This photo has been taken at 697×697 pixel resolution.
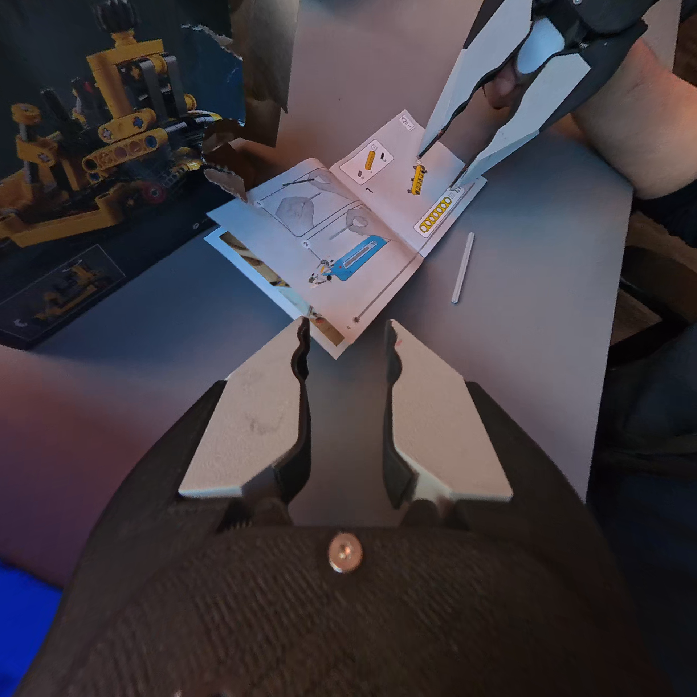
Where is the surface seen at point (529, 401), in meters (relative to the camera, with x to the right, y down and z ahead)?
(0.136, 0.040, 0.220)

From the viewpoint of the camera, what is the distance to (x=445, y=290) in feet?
0.75

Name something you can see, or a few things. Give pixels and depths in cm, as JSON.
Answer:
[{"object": "grey table", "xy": [528, 320], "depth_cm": 24.2}, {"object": "instruction booklet", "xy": [339, 226], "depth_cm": 18.3}, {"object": "torn Lego box", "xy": [94, 151], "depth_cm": 10.5}, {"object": "thin grey axle rod", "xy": [463, 268], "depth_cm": 23.6}]

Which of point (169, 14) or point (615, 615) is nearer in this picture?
point (615, 615)

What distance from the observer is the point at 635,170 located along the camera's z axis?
0.33m

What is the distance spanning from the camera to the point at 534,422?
0.708 feet

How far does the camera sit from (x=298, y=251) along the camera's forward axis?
0.553 feet

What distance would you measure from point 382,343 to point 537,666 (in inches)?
6.66

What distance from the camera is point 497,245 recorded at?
257 mm

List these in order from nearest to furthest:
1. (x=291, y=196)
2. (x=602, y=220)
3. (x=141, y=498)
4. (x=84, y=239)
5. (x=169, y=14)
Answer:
(x=141, y=498), (x=169, y=14), (x=84, y=239), (x=291, y=196), (x=602, y=220)

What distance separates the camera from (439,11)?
337 millimetres

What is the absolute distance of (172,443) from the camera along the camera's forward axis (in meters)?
0.07

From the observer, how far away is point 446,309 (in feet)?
0.73

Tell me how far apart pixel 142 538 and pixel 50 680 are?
1.8 centimetres

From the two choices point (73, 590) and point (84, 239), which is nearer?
point (73, 590)

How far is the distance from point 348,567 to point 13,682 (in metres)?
0.11

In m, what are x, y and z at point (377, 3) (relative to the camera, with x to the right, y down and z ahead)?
(0.031, -0.367, 0.311)

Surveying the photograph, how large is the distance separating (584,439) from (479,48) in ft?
0.94
